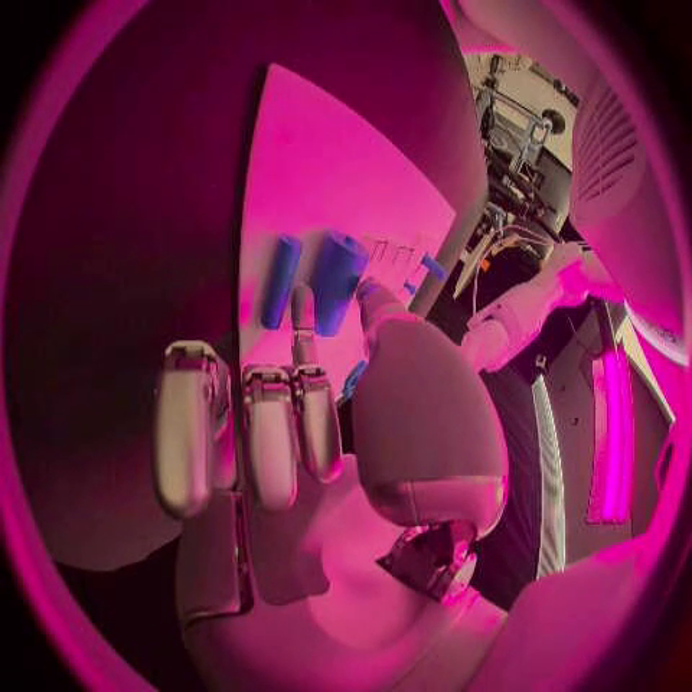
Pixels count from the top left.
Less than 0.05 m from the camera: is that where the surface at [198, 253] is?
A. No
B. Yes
A
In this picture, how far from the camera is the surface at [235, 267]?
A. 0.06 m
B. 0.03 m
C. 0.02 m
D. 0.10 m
D
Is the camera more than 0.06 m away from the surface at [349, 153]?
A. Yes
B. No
A
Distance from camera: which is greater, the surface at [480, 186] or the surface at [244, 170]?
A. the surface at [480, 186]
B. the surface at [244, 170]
A
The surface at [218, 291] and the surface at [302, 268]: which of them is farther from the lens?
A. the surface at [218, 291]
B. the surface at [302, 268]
B
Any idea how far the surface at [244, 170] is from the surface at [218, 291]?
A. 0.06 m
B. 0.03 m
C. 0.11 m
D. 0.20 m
A
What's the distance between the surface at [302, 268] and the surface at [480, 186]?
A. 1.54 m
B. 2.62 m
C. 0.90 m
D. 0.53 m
D
